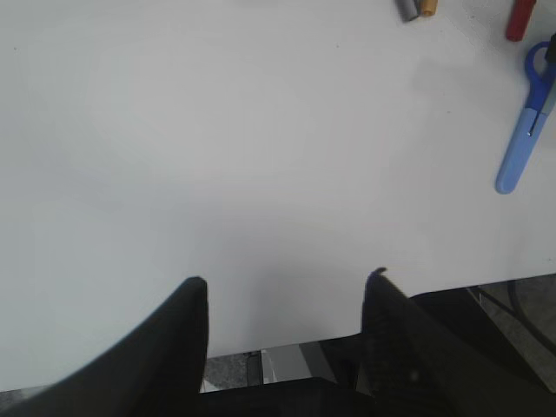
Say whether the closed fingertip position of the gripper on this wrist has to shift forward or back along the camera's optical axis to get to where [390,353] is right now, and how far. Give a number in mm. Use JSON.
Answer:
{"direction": "back", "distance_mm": 24}

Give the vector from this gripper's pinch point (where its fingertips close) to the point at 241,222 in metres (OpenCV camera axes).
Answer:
(-0.029, -0.011, 0.199)

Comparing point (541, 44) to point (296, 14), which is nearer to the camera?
point (296, 14)

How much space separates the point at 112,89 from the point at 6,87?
0.069 metres

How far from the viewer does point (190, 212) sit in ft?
1.033

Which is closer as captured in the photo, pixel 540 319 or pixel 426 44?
pixel 426 44

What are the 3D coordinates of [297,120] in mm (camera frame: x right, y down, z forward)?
(15, -56, 320)

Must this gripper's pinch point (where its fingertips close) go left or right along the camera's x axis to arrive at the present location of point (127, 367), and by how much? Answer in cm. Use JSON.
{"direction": "left", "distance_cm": 2.9}

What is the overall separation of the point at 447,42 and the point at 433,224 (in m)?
0.141

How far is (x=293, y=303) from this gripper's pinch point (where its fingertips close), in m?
0.215

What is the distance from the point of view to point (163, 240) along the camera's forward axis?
31.4 centimetres

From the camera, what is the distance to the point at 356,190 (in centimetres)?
32.9

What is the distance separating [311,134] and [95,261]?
183mm

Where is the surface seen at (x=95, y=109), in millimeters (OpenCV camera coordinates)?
(-128, -60, 302)

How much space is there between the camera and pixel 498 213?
34.5cm

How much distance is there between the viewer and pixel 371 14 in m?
0.323

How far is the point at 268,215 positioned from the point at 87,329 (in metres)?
0.155

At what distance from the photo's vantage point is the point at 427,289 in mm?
341

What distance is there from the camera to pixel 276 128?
31.9 centimetres

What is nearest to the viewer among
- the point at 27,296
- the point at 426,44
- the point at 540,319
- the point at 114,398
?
the point at 114,398

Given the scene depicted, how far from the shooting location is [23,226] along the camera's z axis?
0.302 metres

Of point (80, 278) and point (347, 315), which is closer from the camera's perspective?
point (80, 278)

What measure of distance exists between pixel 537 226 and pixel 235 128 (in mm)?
255

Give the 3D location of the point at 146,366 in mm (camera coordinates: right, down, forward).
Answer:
(-23, 30, 75)

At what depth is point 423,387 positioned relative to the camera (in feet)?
0.252

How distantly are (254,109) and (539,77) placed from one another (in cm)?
22.7

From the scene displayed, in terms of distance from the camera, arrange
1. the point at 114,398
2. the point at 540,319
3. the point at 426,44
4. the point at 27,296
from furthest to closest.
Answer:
the point at 540,319, the point at 426,44, the point at 27,296, the point at 114,398
